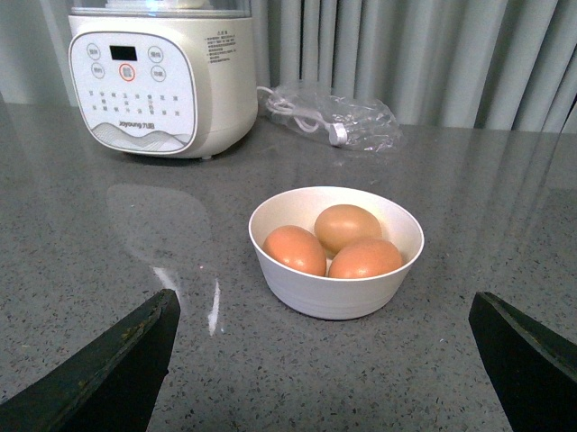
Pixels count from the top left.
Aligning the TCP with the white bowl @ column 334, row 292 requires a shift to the right.
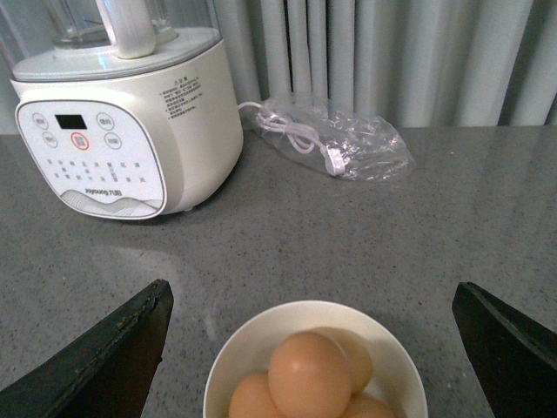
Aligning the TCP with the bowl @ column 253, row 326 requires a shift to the left.
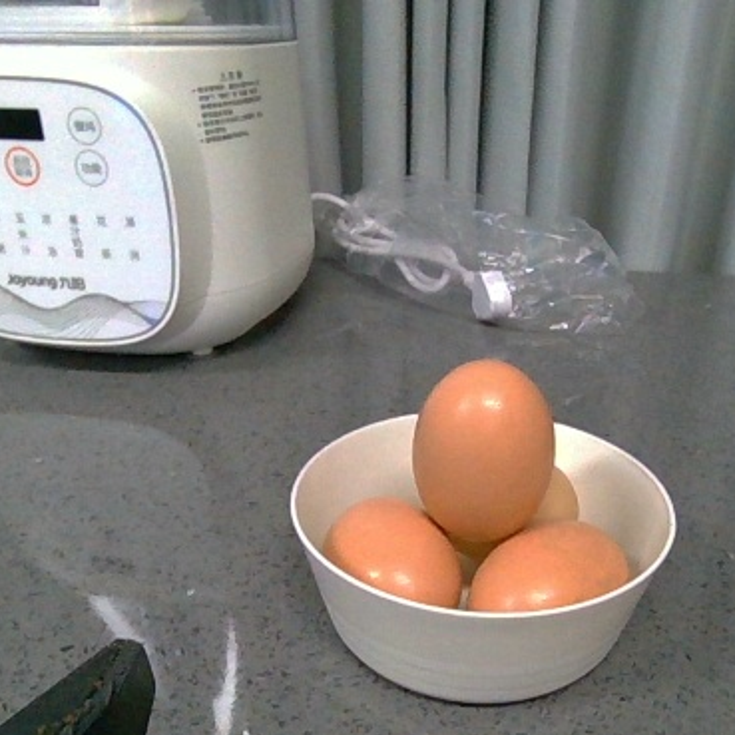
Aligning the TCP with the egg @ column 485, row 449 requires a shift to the right.
